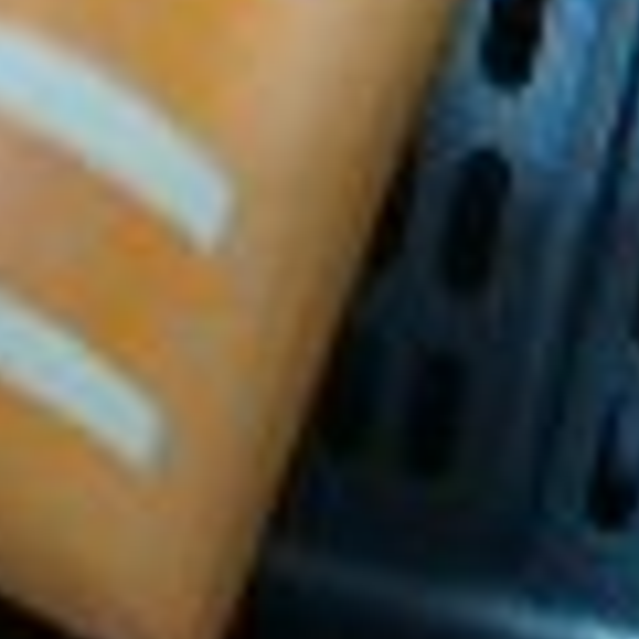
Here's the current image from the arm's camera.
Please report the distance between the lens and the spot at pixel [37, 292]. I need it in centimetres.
12.7 centimetres.
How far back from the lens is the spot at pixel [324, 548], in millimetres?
166 millimetres.
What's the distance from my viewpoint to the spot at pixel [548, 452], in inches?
6.4 inches.
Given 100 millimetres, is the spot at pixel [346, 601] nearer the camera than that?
Nope.
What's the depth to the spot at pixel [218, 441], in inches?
5.2 inches.
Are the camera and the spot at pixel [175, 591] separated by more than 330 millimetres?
Nope.
